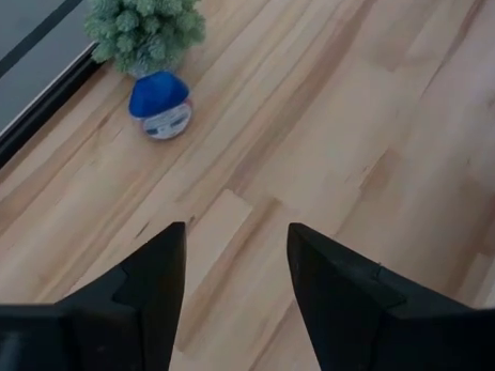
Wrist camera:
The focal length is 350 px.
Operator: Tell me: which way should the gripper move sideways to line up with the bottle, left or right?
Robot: left
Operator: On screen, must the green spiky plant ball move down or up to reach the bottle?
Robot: down
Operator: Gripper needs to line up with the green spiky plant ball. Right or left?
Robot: left
